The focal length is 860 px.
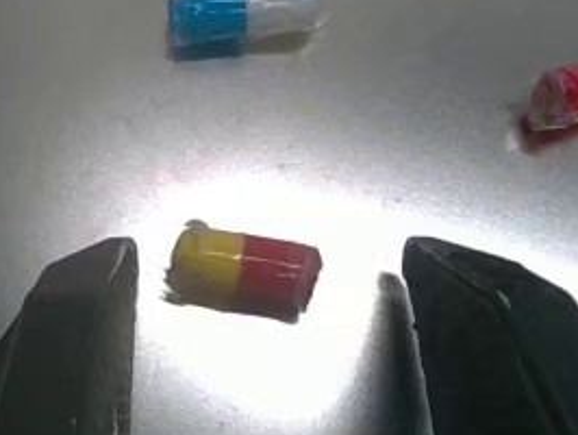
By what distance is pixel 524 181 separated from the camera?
0.118m

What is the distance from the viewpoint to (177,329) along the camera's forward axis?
4.17 inches

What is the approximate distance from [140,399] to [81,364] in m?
0.034

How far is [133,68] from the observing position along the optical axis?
0.117 metres

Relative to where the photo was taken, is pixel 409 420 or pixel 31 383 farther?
pixel 409 420

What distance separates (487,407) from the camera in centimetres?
7.8

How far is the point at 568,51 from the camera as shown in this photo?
0.126 m

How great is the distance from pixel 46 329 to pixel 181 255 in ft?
0.105

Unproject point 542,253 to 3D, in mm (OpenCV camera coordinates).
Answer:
(33, 5, 115)

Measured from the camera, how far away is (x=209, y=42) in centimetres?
12.0

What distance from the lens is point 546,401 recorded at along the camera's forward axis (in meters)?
0.068

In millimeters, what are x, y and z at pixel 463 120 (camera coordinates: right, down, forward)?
(24, -13, 121)

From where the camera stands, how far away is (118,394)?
0.086 metres

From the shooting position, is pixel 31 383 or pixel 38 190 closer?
pixel 31 383

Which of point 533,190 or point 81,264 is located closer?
point 81,264

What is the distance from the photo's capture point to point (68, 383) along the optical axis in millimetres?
68

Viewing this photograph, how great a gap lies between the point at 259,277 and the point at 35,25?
49 mm

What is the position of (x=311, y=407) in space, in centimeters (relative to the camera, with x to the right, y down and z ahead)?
(0.2, 2.3, 10.5)

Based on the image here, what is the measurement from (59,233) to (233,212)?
0.023 metres

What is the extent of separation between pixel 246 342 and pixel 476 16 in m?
0.059
